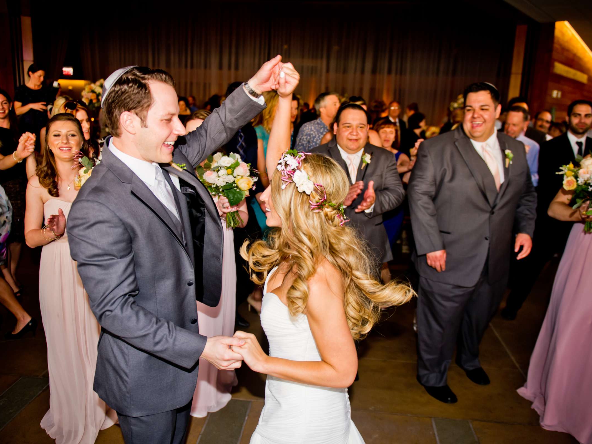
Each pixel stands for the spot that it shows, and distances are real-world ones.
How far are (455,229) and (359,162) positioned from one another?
910mm

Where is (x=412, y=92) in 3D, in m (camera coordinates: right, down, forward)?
(3.36, -3.74, 13.23)

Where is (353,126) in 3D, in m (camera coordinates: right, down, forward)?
(0.43, -0.71, 3.42)

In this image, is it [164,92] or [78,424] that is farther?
[78,424]

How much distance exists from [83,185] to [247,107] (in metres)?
0.83

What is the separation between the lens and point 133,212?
5.13 ft

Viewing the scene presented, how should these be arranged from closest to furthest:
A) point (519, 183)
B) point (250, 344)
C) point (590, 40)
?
point (250, 344) < point (519, 183) < point (590, 40)

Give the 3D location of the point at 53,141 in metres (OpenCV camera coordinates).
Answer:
(-1.42, -0.47, 2.73)

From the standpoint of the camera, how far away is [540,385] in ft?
10.1

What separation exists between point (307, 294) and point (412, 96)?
12769mm

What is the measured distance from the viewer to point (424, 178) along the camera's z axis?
119 inches

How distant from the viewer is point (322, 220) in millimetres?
1748

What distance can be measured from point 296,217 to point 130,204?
0.59m

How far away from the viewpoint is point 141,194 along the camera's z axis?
160 centimetres

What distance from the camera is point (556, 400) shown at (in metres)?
2.84

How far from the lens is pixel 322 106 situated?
4867 mm

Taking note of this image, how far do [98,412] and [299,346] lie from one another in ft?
5.41

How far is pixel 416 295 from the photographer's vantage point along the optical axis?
225cm

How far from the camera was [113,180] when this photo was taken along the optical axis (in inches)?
62.4

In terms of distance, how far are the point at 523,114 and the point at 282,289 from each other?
4.35 metres

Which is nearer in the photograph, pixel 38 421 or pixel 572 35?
pixel 38 421

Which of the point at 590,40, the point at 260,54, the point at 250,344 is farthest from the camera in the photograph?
the point at 260,54

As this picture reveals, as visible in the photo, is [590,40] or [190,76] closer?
[590,40]
